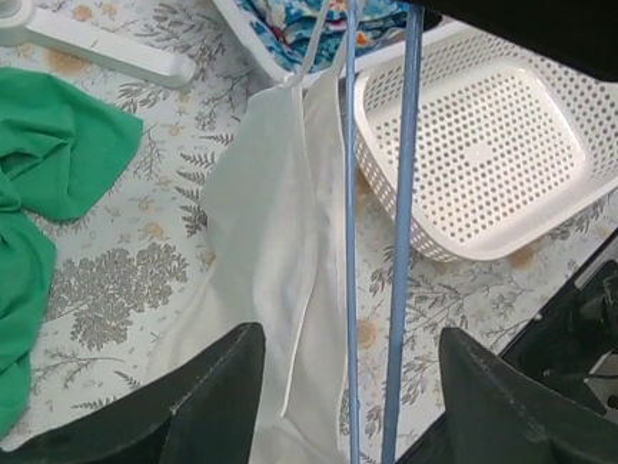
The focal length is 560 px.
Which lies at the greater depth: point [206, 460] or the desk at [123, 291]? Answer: The desk at [123, 291].
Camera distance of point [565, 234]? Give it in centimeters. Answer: 67.1 cm.
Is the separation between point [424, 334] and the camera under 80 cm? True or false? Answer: True.
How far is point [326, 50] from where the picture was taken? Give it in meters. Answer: 0.625 m.
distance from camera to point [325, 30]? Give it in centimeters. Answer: 62.2 cm.
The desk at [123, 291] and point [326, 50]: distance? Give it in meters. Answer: 0.330 m.
